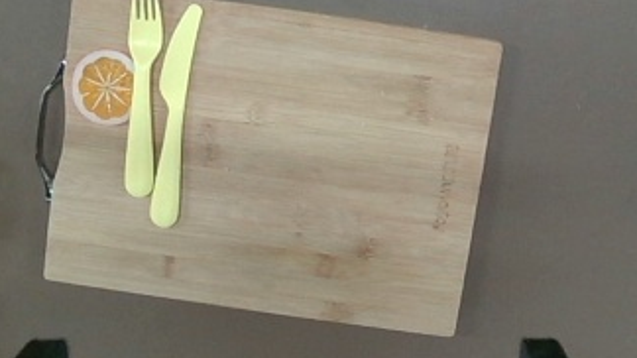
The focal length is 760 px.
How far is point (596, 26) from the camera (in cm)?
59.5
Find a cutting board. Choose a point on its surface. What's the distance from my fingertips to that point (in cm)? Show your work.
Where the fingertips would meet: pixel (296, 355), depth ≈ 16.4 cm
Cutting board: pixel (335, 132), depth ≈ 59.0 cm
Ahead = object depth − fingertip depth = 59.0 − 16.4 = 42.6 cm
Right of the fingertips ≈ 0.3 cm
Down from the fingertips ≈ -1.2 cm
Straight-line distance = √(ahead² + right² + down²) = √(42.6² + 0.3² + (-1.2)²) = 42.6 cm
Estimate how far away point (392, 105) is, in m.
0.59
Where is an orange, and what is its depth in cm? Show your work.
Position in the image: (105, 73)
Opposite edges: (102, 50), (102, 122)
Size in pixels = 122 − 50 = 72 px
Actual size ≈ 5.6 cm
Depth = focal length × actual size / size in pixels = 760 × 5.6 / 72 = 59.1 cm
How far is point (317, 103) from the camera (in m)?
0.59
